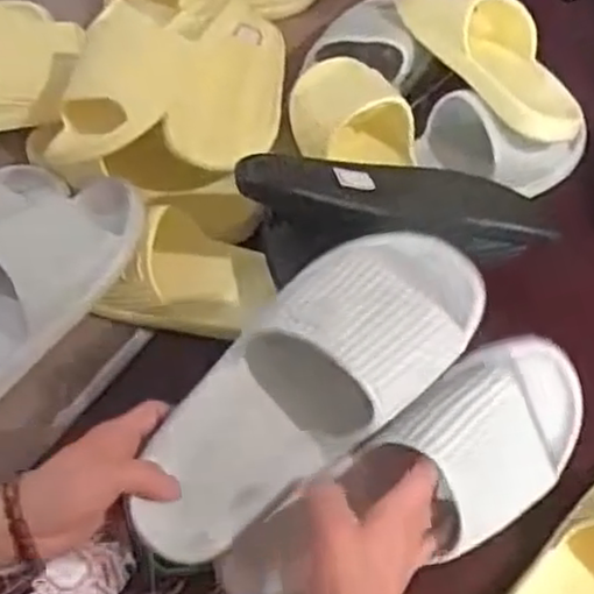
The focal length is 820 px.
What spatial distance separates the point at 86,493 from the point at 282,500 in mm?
119

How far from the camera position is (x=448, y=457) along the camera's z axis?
1.597ft

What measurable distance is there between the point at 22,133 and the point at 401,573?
23.59 inches

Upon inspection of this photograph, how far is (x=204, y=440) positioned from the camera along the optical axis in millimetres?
515

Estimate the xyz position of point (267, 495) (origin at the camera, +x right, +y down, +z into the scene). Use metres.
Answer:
(-0.018, 0.123, 0.510)

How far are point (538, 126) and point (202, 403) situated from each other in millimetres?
421

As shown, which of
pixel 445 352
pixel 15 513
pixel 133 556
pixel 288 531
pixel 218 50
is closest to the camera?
pixel 15 513

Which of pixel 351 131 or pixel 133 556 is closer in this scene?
pixel 133 556

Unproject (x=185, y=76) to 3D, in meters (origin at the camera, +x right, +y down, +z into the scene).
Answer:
(-0.103, -0.205, 0.762)

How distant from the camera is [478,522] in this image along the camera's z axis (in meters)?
0.508

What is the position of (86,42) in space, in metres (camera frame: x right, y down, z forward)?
(-0.209, -0.253, 0.814)

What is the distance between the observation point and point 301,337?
1.604ft

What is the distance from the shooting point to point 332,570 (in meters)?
0.452

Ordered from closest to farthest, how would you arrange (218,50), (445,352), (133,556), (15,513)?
(15,513) → (445,352) → (133,556) → (218,50)

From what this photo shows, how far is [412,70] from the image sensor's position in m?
0.834

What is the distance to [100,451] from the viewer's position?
19.51 inches

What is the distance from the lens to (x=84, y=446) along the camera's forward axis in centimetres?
49.7

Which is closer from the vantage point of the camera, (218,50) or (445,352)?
(445,352)

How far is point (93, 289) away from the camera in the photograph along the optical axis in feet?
2.238

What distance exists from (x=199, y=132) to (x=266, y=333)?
1.062ft

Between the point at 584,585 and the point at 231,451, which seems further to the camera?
the point at 584,585

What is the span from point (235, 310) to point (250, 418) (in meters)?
0.228

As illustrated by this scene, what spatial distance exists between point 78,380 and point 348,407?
33.0 centimetres
